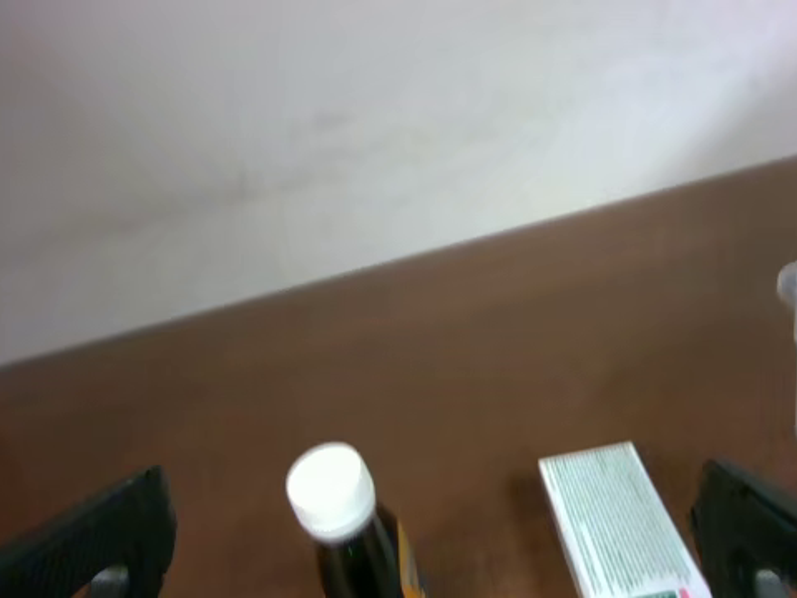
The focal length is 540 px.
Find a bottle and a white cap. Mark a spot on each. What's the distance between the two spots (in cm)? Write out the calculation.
Bottle: at (354, 529), depth ≈ 17.7 cm
White cap: at (327, 480), depth ≈ 17.4 cm
Difference across the image ≈ 1.9 cm
Depth difference = 17.7 − 17.4 = 0.3 cm
Straight-line distance = √(difference across the image² + depth difference²) = √(1.9² + 0.3²) = 1.9 cm
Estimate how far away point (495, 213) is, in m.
0.638
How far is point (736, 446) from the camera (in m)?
0.305
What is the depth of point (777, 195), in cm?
56.4
